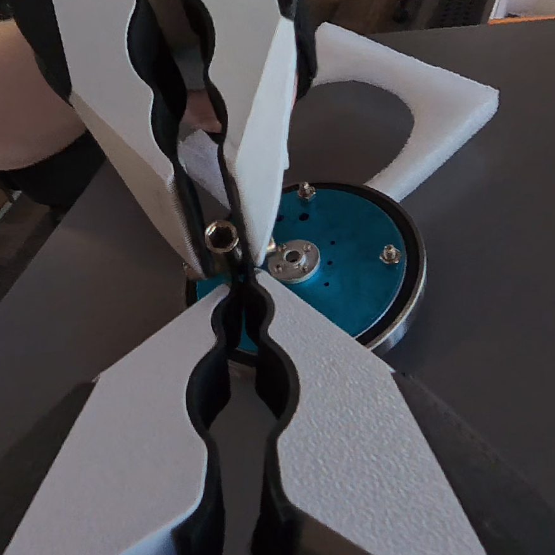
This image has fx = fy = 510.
**If you measured from the camera, would point x=54, y=145 or point x=425, y=327 be closer?**
point x=425, y=327

**Between the disc at pixel x=347, y=264 and the round cutout at pixel x=378, y=126, which is nearer the lens?**
the disc

**What's the z-distance of point x=406, y=350 from the camera, in mm? A rough figure will do. Say it as you would aloud.**
one hundred ninety-two millimetres

**Depth estimate for point x=338, y=97, please. Report lengths in mm. A rough figure will do. Say it as you would aloud.**
three hundred ten millimetres

